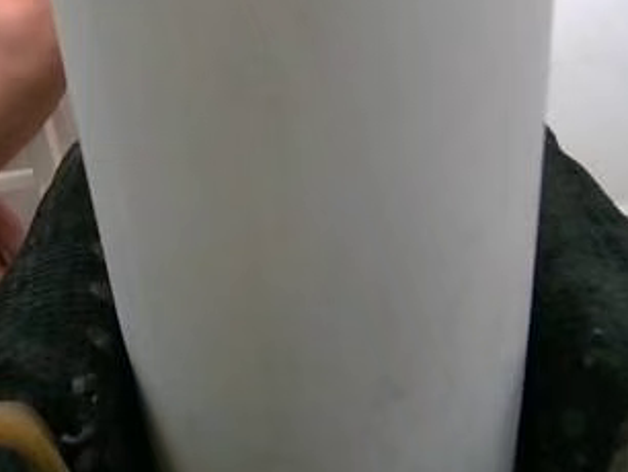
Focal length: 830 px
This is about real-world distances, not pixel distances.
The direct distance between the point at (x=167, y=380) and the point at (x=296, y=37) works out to 2.7 centimeters.
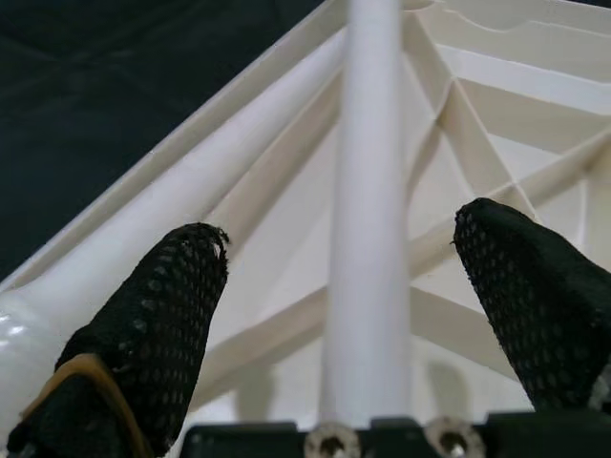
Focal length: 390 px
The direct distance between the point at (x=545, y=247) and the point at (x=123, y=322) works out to 7.5 centimeters.
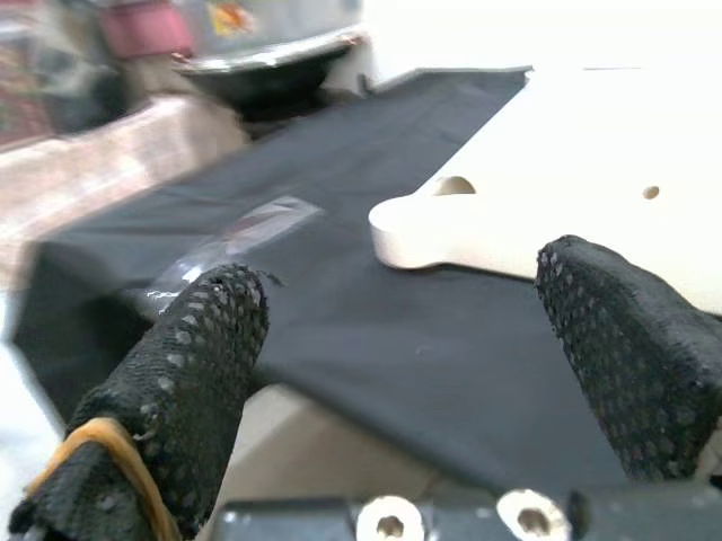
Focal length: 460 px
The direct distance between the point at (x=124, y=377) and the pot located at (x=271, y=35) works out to 90.0 centimeters.
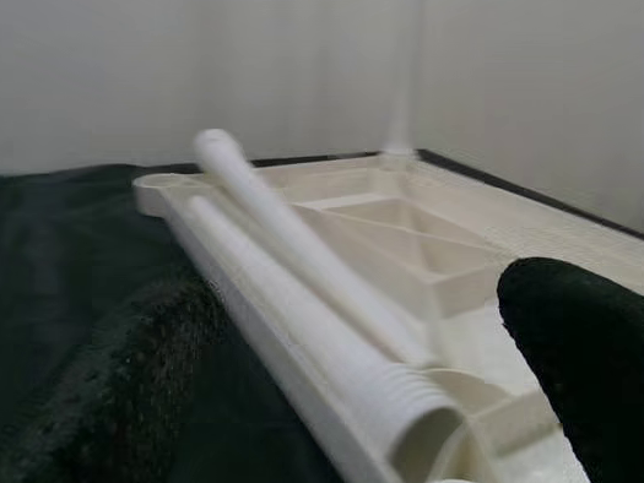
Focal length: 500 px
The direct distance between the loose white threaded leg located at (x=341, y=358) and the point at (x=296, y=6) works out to 63.7 centimeters.
